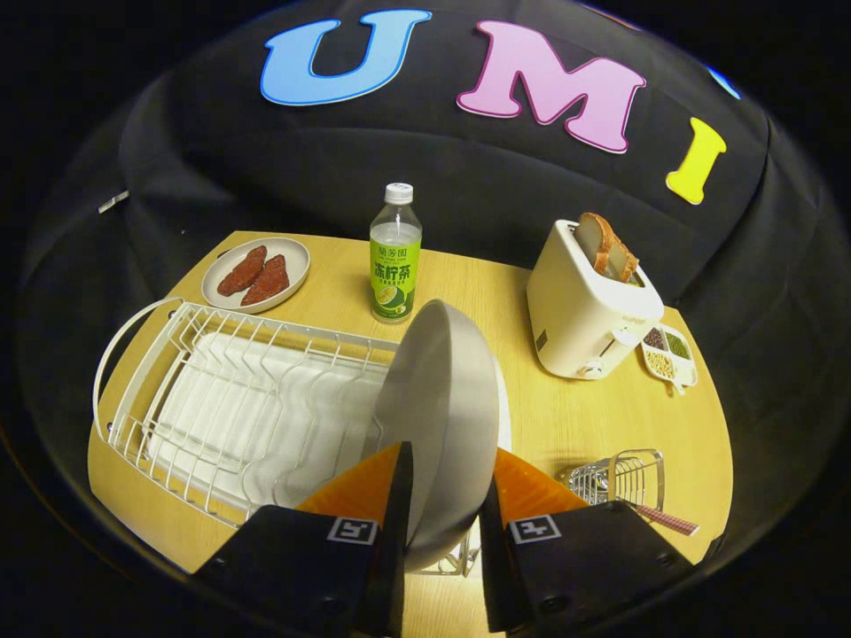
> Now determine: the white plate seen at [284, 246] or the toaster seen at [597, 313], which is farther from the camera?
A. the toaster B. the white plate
B
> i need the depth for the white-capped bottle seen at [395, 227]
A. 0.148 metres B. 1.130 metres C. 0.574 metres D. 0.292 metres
D
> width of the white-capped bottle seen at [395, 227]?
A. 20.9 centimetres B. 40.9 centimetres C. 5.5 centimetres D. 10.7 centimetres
C
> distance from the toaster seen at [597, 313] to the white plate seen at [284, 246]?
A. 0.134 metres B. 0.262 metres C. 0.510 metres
C
